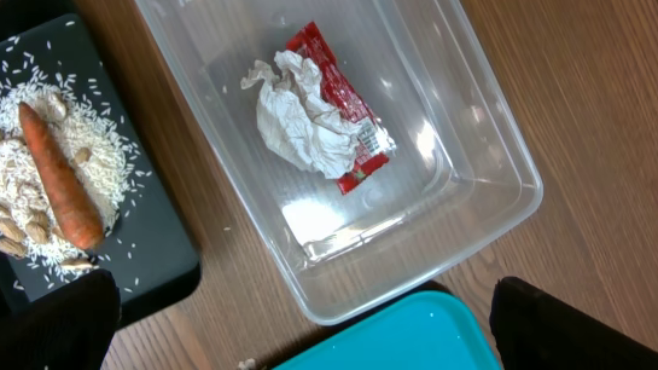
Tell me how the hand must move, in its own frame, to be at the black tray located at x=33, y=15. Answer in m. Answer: 0.226 to the left; 0.034 up; 0.267 forward
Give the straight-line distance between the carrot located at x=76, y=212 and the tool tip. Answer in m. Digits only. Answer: 0.287
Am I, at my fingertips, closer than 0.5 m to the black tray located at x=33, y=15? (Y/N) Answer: Y.
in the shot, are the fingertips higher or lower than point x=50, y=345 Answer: Higher.
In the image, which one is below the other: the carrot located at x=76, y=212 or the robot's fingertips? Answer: The robot's fingertips.
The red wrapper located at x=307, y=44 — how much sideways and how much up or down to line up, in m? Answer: 0.000 to the right; 0.014 up
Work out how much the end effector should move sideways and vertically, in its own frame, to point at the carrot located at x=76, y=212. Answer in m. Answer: 0.186 to the left; 0.109 down
